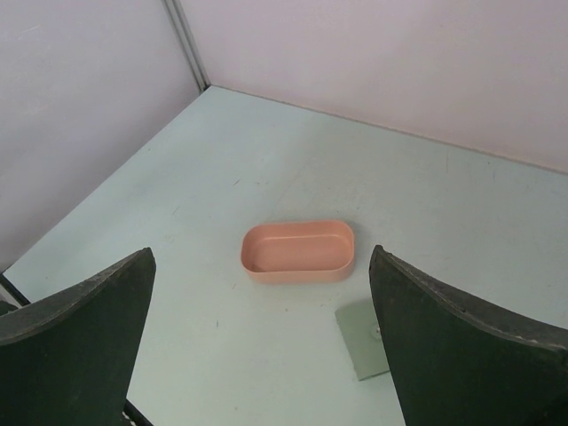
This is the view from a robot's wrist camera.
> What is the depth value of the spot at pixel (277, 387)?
54.4 cm.
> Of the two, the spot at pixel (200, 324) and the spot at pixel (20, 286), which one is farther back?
The spot at pixel (20, 286).
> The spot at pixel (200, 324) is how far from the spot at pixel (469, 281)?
42.7 cm.
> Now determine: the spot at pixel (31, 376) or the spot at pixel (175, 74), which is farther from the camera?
The spot at pixel (175, 74).
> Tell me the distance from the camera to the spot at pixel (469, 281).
58.8 cm.
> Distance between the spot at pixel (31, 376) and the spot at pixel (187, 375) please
56.3 cm.
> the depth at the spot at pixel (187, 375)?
57.7 cm.
